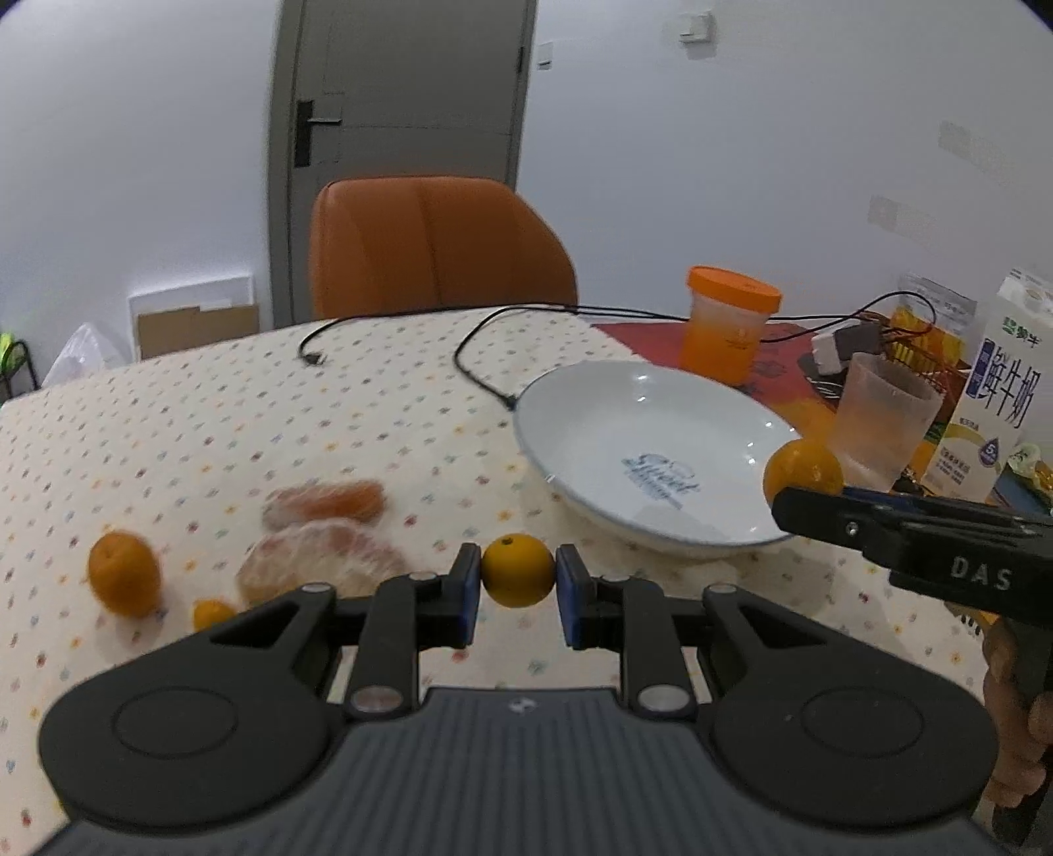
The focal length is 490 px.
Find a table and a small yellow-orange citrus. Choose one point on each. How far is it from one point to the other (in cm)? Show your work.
Table: at (198, 422), depth ≈ 31.5 cm
Small yellow-orange citrus: at (517, 570), depth ≈ 13.7 cm
Difference in the image plane ≈ 25.1 cm
Depth difference = 31.5 - 13.7 = 17.8 cm
Distance = √(difference in the image plane² + depth difference²) = √(25.1² + 17.8²) = 30.8 cm
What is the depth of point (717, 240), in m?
0.959
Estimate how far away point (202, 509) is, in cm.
24.4
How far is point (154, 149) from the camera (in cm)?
100.2
